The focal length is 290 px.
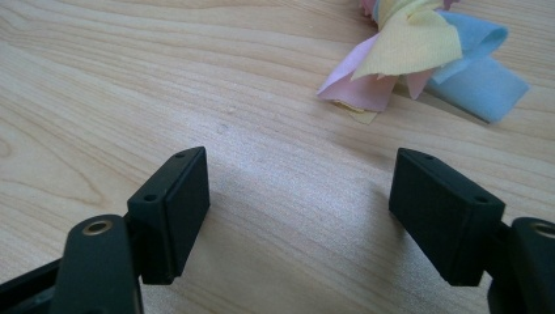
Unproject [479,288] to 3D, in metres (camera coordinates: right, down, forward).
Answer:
(0.064, 0.041, 0.089)

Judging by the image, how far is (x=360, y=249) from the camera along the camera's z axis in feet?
0.319

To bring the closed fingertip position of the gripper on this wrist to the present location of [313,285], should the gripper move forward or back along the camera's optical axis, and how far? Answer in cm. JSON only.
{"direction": "back", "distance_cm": 2.1}

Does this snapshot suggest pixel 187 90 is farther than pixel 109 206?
Yes

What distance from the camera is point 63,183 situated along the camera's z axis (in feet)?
0.357

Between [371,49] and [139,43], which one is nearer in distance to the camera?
[371,49]

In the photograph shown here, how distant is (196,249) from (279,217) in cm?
3.0

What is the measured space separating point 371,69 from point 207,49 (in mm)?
86

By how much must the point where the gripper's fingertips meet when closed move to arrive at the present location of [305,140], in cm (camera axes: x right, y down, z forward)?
(0.3, -1.3, 0.6)

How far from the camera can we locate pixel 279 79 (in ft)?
0.441

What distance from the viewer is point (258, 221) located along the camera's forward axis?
102 millimetres

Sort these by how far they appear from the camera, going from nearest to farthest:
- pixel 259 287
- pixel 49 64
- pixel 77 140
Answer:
1. pixel 259 287
2. pixel 77 140
3. pixel 49 64

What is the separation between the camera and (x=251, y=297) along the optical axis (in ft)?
0.296

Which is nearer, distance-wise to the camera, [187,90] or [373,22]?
[187,90]

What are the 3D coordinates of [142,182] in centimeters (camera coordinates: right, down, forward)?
(-5.2, 1.0, 10.9)

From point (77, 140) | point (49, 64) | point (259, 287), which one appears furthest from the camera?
point (49, 64)

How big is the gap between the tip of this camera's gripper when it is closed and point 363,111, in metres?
0.041

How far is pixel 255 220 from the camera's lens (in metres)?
0.102

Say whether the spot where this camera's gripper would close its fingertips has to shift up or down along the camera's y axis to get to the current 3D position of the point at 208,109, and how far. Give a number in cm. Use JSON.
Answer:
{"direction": "up", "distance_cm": 2.8}

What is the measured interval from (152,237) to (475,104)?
13.1 cm

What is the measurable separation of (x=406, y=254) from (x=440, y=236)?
0.034 m

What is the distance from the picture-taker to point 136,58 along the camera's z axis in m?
0.141

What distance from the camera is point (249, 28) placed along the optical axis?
0.152 m

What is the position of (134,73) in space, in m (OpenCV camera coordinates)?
(-0.069, -0.040, 0.136)

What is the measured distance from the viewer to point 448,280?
65mm

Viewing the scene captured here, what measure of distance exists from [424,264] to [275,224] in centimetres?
5.2

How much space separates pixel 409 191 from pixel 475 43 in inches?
1.89
